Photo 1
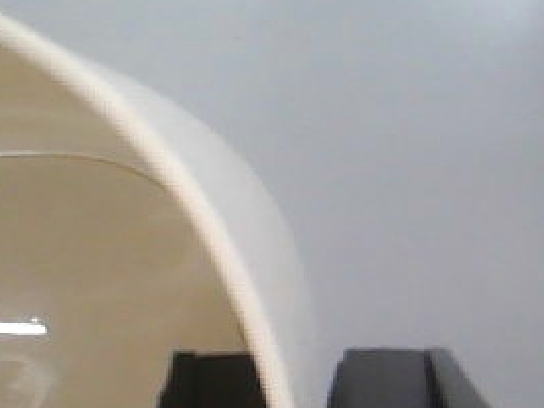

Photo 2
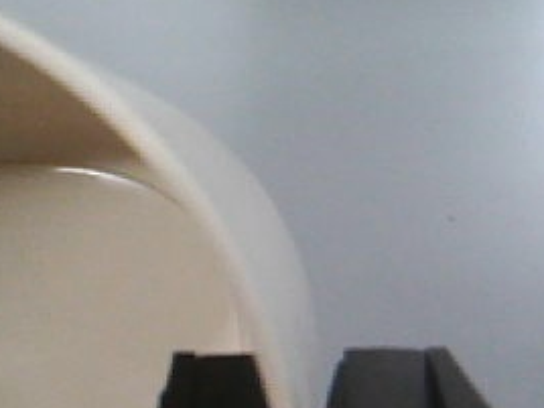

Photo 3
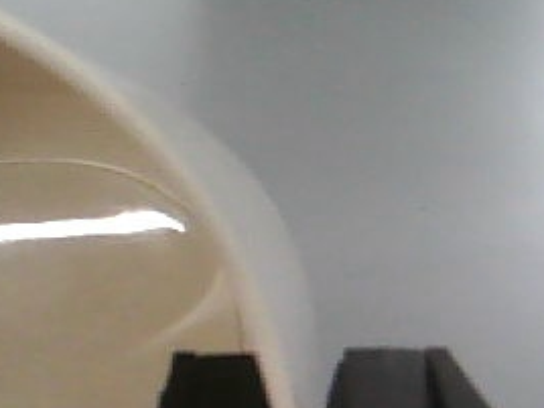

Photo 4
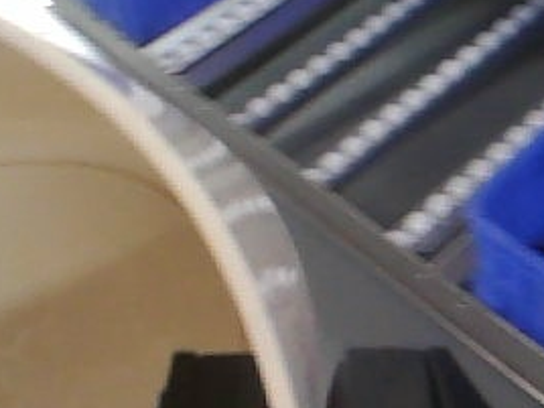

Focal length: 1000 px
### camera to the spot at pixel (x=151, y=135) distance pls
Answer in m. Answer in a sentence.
It's 0.11m away.

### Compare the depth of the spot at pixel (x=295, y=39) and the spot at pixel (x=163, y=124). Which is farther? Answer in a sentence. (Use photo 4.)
The spot at pixel (x=295, y=39) is the farther one.

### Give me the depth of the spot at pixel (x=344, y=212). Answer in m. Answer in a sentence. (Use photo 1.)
I'd say 1.47m.

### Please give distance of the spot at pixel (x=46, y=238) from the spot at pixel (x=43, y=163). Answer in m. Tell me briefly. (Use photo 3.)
Estimated: 0.02m.

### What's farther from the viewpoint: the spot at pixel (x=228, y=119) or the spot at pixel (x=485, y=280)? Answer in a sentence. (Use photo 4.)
The spot at pixel (x=228, y=119) is further.

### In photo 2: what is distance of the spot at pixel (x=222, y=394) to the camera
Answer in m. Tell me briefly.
About 0.11m from the camera.

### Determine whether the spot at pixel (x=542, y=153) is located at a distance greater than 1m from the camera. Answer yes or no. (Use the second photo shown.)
yes

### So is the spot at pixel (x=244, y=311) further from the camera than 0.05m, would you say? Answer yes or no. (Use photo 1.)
yes

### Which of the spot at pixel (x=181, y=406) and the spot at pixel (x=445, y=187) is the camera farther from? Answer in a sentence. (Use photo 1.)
That's the spot at pixel (x=445, y=187).

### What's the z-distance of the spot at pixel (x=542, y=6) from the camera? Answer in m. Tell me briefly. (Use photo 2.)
1.79m, roughly.

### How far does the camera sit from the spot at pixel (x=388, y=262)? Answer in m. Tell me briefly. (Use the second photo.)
About 1.39m.

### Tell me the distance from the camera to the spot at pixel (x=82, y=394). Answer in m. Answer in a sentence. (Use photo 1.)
It's 0.20m away.

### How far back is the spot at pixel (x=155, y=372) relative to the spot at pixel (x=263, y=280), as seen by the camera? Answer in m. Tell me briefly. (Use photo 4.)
About 0.08m.

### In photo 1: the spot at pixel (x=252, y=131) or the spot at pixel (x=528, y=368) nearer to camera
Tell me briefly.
Going with the spot at pixel (x=528, y=368).

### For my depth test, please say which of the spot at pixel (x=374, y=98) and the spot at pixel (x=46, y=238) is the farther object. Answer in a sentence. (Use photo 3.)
The spot at pixel (x=374, y=98), it's more distant.

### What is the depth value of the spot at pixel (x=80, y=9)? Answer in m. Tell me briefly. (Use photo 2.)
Around 1.84m.

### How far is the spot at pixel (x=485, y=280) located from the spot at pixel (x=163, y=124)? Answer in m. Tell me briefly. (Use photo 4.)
Just about 1.07m.

